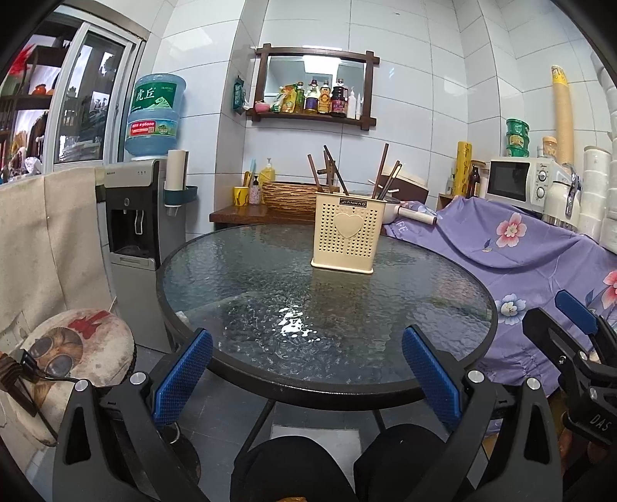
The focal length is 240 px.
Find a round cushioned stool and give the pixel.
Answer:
(76, 347)

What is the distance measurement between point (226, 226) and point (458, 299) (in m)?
1.001

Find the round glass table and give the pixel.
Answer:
(239, 309)

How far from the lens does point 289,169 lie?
53.80 inches

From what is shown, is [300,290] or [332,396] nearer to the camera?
[332,396]

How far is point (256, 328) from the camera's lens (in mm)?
291

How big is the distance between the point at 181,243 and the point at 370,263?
969mm

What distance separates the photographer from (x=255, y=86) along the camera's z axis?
1170 mm

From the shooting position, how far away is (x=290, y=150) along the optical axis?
4.347ft

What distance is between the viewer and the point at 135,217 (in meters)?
0.804

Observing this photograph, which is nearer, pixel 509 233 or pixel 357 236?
pixel 357 236

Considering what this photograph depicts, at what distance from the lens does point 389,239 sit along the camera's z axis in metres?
0.824

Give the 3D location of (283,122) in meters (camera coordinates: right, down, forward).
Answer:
(-0.150, -0.838, 1.267)

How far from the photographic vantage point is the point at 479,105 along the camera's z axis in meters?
0.988

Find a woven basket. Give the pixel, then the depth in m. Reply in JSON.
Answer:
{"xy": [292, 193], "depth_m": 0.991}

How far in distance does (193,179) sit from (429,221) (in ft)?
3.596

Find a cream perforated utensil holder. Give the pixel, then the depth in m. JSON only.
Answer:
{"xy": [347, 236], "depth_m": 0.470}

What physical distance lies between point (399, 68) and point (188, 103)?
130.8 centimetres

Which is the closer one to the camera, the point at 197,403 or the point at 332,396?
the point at 332,396

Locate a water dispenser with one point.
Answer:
(142, 216)

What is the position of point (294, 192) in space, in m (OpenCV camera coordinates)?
(-0.058, -0.289, 0.990)

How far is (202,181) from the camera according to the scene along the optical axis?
3.310ft
